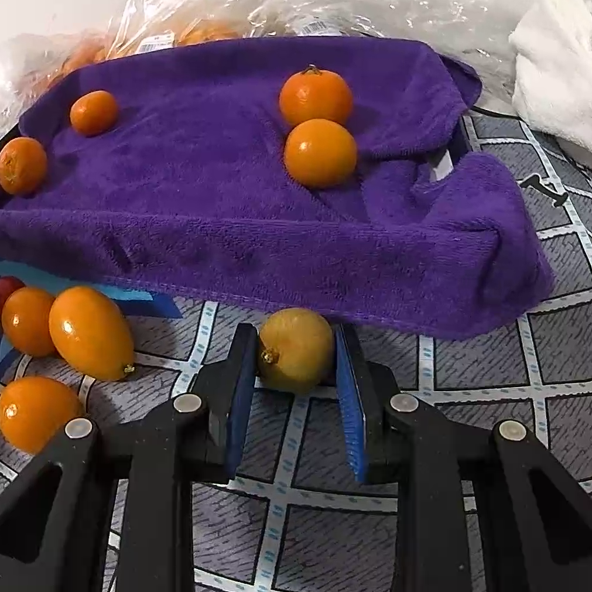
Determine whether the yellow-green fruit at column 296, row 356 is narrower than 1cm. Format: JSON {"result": false}
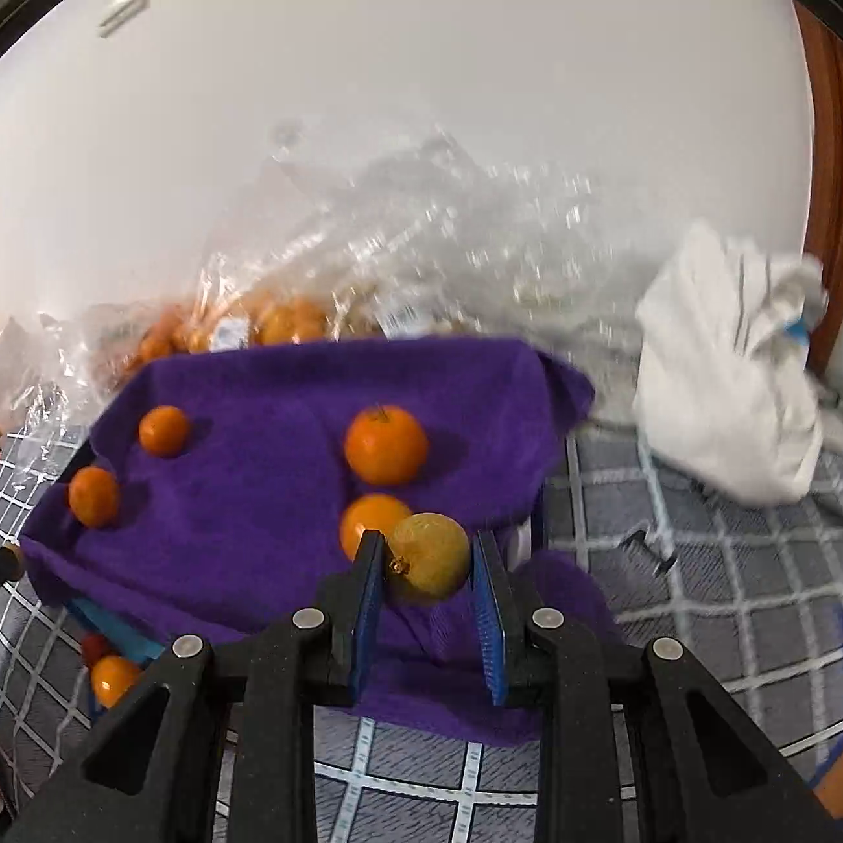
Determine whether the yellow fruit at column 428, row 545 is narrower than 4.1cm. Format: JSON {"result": true}
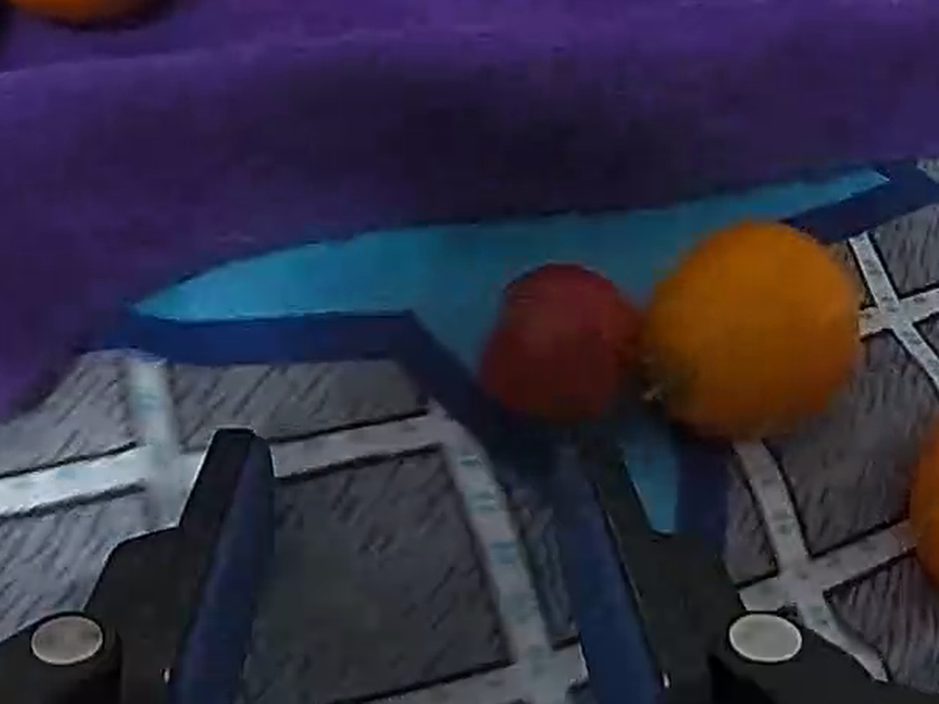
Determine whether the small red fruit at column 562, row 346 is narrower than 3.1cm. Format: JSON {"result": true}
